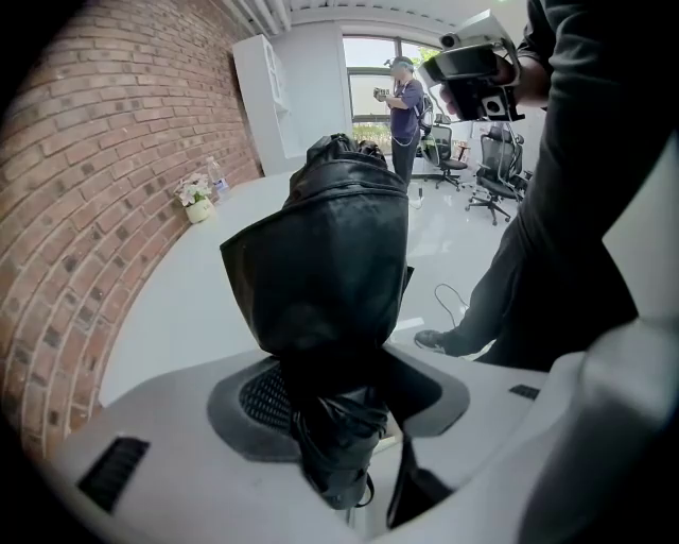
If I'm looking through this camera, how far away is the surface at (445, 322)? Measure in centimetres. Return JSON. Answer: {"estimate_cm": 88.0}
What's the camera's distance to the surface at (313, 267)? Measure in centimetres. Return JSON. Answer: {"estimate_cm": 7.2}
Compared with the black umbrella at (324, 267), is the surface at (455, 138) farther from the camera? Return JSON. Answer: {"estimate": true}
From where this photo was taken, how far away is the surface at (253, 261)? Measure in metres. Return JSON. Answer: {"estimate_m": 0.071}
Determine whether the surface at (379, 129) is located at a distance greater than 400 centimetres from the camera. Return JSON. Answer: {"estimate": false}
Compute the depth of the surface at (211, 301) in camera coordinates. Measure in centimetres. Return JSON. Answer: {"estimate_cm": 25.3}
